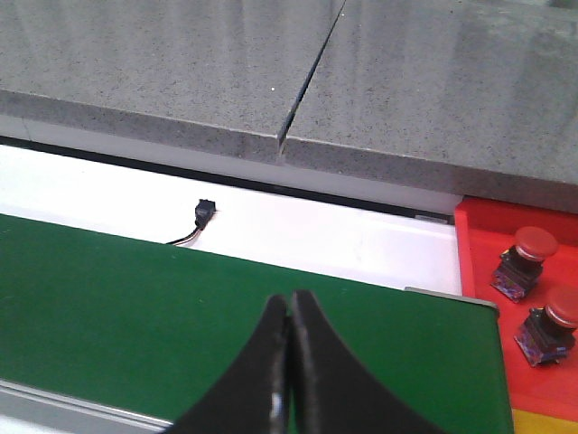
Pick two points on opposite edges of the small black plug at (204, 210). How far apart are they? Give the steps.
Real size ≈ 3.6 cm
Endpoints: (196, 226), (210, 200)
Apparent size = sqrt((210 - 196)^2 + (226 - 200)^2) = 30 px
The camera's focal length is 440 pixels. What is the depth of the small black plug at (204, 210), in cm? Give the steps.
Depth = focal length * real size / apparent size = 440 * 3.6 / 30 = 52.8 cm
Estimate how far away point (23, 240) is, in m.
0.41
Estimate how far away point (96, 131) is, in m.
0.57
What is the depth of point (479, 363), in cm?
33.9
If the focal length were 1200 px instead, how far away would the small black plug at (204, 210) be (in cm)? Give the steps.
Depth = focal length * real size / apparent size = 1200 * 3.6 / 30 = 144.0 cm
